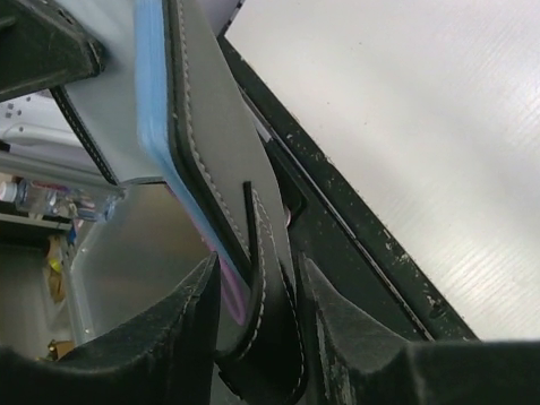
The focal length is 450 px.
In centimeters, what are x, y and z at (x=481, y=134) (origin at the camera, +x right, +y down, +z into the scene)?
(17.1, -5.5, 35.5)

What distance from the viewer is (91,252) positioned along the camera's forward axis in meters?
0.865

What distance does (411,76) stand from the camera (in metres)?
0.413

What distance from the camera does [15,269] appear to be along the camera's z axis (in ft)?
8.485

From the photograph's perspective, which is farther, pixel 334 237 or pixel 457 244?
pixel 334 237

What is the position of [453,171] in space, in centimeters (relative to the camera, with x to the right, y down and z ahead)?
(15.3, -2.6, 36.7)

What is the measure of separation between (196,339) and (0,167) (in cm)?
70.1

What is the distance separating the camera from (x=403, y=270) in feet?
1.268

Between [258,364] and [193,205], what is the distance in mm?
46

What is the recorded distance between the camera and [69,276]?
3.031 ft

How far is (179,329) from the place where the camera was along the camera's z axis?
0.286ft

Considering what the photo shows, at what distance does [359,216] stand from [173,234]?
326 millimetres

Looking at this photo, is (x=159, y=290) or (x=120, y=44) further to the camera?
(x=159, y=290)

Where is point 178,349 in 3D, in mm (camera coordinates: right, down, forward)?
(-17, 27, 83)

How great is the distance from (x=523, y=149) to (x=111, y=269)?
0.674 meters

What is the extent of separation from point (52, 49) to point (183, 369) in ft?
0.389

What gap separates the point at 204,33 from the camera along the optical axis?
0.421 feet

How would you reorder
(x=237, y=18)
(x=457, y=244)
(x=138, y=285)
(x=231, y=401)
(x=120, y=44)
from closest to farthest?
(x=120, y=44)
(x=457, y=244)
(x=231, y=401)
(x=237, y=18)
(x=138, y=285)

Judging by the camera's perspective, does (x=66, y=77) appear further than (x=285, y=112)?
No

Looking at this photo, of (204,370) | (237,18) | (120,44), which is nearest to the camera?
(204,370)

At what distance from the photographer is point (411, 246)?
1.246 feet

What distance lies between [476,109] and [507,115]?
1.07 inches

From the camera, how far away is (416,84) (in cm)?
40.9
